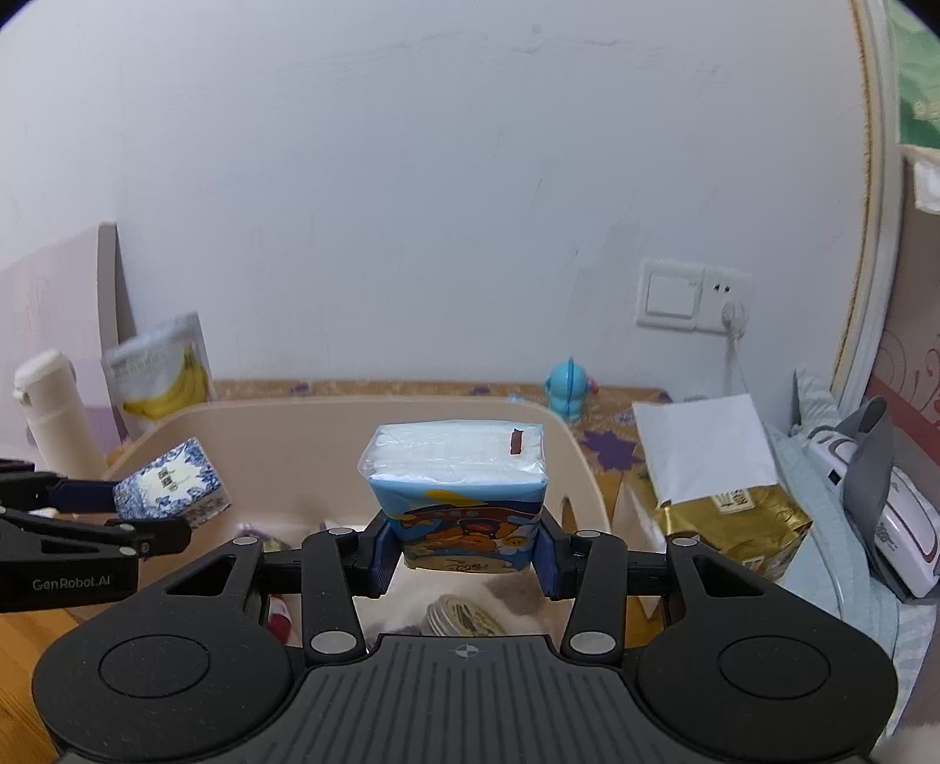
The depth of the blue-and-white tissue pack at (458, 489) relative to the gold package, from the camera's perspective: closer.
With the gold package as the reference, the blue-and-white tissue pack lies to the left in the picture.
